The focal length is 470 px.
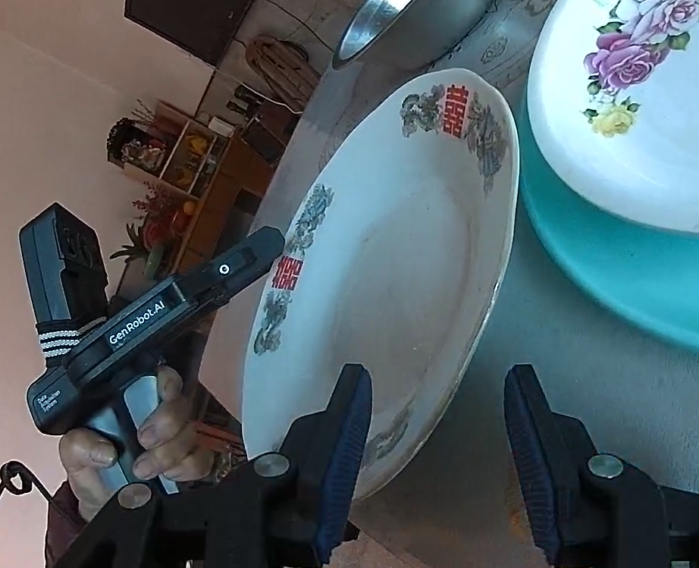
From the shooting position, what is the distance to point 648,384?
9.9cm

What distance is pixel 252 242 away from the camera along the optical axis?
0.262 meters

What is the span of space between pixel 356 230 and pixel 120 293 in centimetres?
317.5

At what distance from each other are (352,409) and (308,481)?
27 mm

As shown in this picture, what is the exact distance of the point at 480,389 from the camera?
0.152 m

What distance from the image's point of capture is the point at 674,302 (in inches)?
3.54

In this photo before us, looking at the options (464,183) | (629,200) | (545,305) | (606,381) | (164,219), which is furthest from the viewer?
(164,219)

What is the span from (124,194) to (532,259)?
3362 mm

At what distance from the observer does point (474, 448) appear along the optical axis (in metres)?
0.144

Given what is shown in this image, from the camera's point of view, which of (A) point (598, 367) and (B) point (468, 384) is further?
(B) point (468, 384)

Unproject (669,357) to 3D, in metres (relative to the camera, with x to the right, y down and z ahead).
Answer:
(0.079, 0.020, 0.096)

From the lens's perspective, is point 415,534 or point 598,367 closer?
point 598,367

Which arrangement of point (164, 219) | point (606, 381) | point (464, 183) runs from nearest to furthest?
point (606, 381), point (464, 183), point (164, 219)

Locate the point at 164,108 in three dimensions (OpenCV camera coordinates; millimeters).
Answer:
(-1378, -1205, 3004)

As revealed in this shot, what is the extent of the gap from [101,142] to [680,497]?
3.580m

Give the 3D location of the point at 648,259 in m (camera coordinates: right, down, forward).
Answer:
(0.076, -0.005, 0.102)

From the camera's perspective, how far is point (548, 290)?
0.464 ft

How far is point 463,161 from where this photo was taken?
171 millimetres

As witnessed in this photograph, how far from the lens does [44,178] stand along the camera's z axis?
280.5 cm

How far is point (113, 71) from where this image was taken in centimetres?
273.7

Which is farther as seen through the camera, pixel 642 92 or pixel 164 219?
pixel 164 219

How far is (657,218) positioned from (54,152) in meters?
3.660

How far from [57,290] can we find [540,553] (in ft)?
0.813
